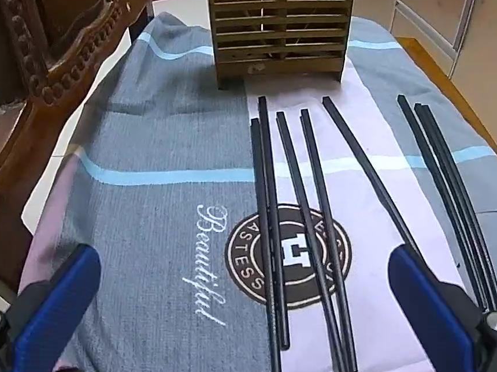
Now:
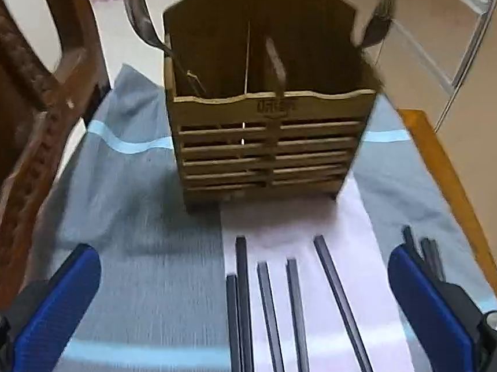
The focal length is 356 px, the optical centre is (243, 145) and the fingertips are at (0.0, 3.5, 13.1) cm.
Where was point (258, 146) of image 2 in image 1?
[272, 17]
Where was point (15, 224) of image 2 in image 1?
[86, 59]
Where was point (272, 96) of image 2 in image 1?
out of view
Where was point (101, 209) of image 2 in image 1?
[147, 87]
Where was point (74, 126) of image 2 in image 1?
[126, 32]
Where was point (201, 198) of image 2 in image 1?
[230, 71]
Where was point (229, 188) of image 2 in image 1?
[252, 61]
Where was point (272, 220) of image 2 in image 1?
[288, 89]
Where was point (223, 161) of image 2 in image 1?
[246, 32]
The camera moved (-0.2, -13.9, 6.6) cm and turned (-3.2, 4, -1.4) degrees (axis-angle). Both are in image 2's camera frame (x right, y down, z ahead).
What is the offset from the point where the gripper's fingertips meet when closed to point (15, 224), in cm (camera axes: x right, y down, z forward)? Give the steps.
Match in image 1: (86, 59)
Lens distortion: too large to triangulate
Depth ≈ 18.8 cm
Right of the camera ≈ -14.4 cm
Down from the camera ≈ 5.1 cm
Offset = (right, down, depth) - fingertips = (-14.4, 5.1, 18.8) - (0.0, 3.5, 13.1) = (-14.4, 1.6, 5.7) cm
Between the fingers? no
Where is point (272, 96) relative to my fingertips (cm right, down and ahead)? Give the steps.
Match in image 1: out of view, so can't triangulate
Depth ≈ 21.6 cm
Right of the camera = (x - centre x) · depth / focal length = (272 - 243) · 21.6 / 356 = 1.8 cm
Down from the camera = (y - centre y) · depth / focal length = (96 - 145) · 21.6 / 356 = -3.0 cm
Offset = (right, down, depth) - fingertips = (1.8, -3.0, 21.6) - (0.0, 3.5, 13.1) = (1.8, -6.5, 8.5) cm
Between the fingers? no
